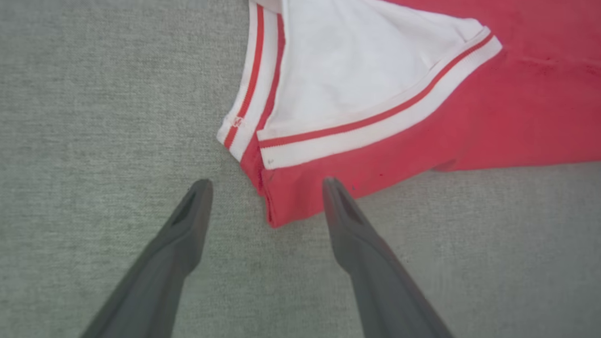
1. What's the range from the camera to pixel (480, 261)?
approx. 0.177 m
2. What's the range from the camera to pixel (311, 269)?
approx. 0.144 m
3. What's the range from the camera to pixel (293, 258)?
approx. 0.142 m
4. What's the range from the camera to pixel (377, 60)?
approx. 0.148 m
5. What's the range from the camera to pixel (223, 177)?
approx. 0.136 m
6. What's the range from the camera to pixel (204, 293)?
approx. 0.128 m
